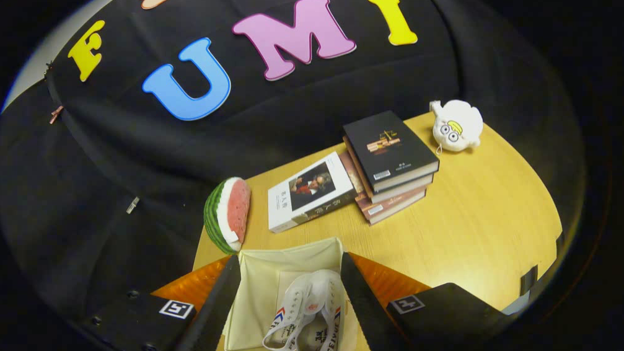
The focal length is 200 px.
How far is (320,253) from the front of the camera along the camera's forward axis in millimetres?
316

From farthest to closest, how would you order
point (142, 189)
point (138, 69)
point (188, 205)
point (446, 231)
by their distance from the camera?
point (188, 205), point (142, 189), point (138, 69), point (446, 231)

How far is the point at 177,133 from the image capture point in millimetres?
680

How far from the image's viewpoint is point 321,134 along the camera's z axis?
0.811 m

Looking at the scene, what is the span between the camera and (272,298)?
36.8 centimetres

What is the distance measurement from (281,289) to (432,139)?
0.671m

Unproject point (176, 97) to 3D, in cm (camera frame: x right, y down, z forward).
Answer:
(-49.3, -34.3, 58.2)

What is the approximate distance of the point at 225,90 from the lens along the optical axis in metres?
0.616

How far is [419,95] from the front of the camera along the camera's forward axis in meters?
0.740

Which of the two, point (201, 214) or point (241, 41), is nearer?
point (241, 41)

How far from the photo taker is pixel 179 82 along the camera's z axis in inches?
21.46

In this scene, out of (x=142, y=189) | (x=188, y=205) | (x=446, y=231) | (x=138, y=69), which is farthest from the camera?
(x=188, y=205)

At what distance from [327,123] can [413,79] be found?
0.444 meters

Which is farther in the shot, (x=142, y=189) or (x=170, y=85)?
(x=142, y=189)

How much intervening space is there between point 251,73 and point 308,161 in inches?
16.78

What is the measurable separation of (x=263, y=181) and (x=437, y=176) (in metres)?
0.618

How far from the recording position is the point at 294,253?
12.61 inches

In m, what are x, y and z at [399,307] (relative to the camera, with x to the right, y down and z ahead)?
(0.042, 0.067, 0.066)

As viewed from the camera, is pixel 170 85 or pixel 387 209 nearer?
pixel 387 209

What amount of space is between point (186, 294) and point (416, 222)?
0.470m

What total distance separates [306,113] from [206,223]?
22.23 inches

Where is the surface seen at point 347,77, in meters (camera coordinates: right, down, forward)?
(0.140, -0.407, 0.658)

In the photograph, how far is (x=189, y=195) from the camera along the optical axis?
0.878 meters
